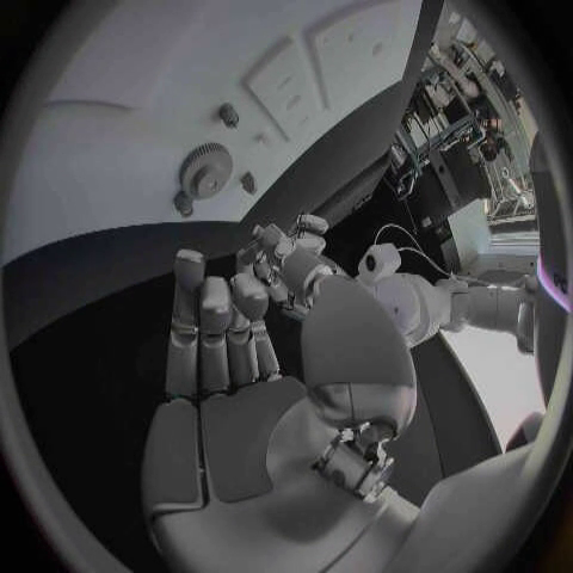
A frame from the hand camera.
What is the distance between the camera and the gear at (204, 167)? Roughly is fine. Reply in plain English.
Around 13 cm.

what is distance of the surface at (182, 127) to the camera
Roughly is fine. Reply in plain English.
It's 9 cm away.

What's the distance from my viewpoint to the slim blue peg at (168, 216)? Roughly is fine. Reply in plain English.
I'd need a view that shows the slim blue peg, and this one doesn't.

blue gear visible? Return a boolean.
false

Compare the depth of the surface at (307, 186) and the surface at (322, 191); which is closer to the camera? Reply in plain English.
The surface at (307, 186) is nearer.

